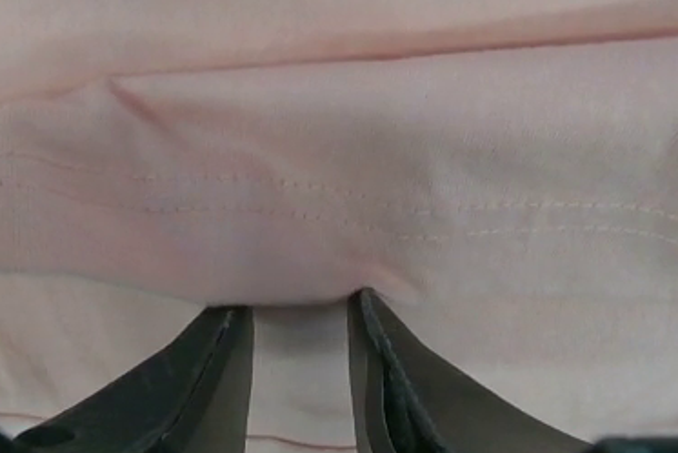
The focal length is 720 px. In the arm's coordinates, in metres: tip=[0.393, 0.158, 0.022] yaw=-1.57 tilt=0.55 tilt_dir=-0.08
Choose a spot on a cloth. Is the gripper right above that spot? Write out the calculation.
Cloth: pixel (457, 42)
Spot straight below the gripper: (296, 304)
Gap right in the picture ≈ 0.032 m
Gap up in the picture ≈ 0.052 m
Picture right, in the arm's axes = (cos(yaw), sin(yaw)) = (cos(-1.57), sin(-1.57)) = (0.001, -1.000)
Picture up, in the arm's axes = (-sin(yaw), cos(yaw)) = (1.000, 0.001)
Move = gap right × picture right + gap up × picture up = 0.032 × (0.001, -1.000) + 0.052 × (1.000, 0.001) = (0.052, -0.032) m
Goal = tip + move = (0.393, 0.158) + (0.052, -0.032) = (0.445, 0.126) m
Length of the move = √(0.052² + (-0.032)²) = 0.061 m
Lined up (within 0.02 m)? 0.061 ≥ 0.02, so no
